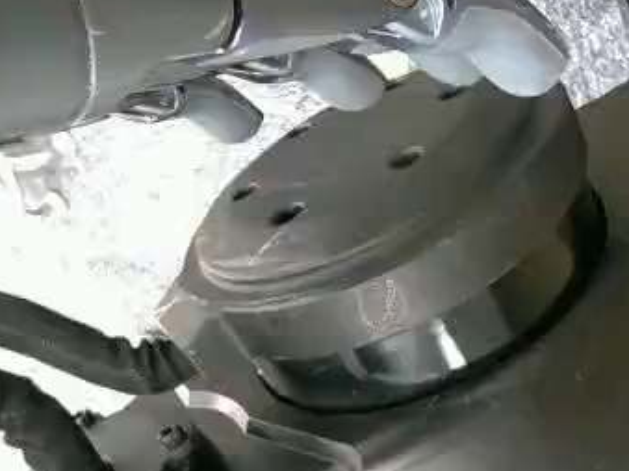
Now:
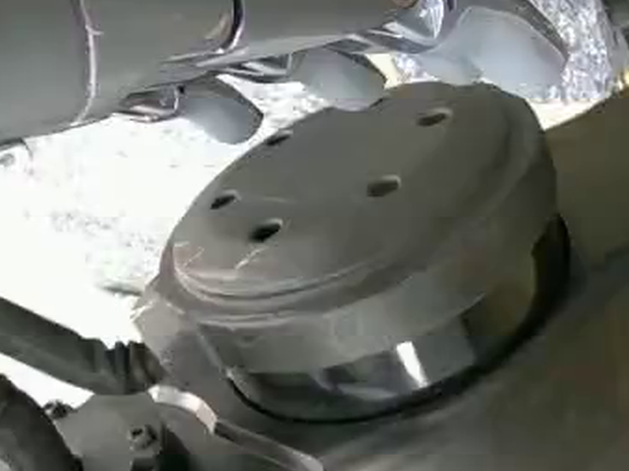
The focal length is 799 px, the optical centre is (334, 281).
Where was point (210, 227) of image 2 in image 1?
[232, 217]
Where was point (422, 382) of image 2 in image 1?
[456, 362]
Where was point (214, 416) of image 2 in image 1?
[246, 415]
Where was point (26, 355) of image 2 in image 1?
[50, 355]
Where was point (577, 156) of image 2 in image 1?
[606, 130]
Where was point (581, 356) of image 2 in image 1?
[626, 327]
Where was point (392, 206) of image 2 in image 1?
[416, 176]
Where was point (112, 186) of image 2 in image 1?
[145, 226]
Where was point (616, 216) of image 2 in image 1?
out of view
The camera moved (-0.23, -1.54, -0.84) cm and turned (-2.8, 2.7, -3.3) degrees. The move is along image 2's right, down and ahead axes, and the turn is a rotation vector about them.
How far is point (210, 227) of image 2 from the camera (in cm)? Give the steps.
Same point in image 1: (232, 217)
Lens distortion: small
Without the rotation = (232, 217) rotated by (2.8, -2.7, 3.3) degrees = (198, 170)
Parallax in y = 170 − 227 = -57 px
Pixels from centre = 170 − 281 = -111 px
Depth = (focal length × move down − pixels from centre × move ahead) / parallax = (799 × (-1.54) − (-111) × (-0.84)) / (-57) = (-1230.46 − 93.24) / (-57) = -1323.7 / (-57) = 23.2 cm
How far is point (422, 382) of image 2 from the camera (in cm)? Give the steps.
Same point in image 1: (456, 362)
Lens distortion: small
Without the rotation = (456, 362) rotated by (2.8, -2.7, 3.3) degrees = (414, 328)
Parallax in y = 328 − 382 = -54 px
Pixels from centre = 328 − 281 = 47 px
Depth = (focal length × move down − pixels from centre × move ahead) / parallax = (799 × (-1.54) − 47 × (-0.84)) / (-54) = (-1230.46 − (-39.48)) / (-54) = -1190.98 / (-54) = 22.1 cm
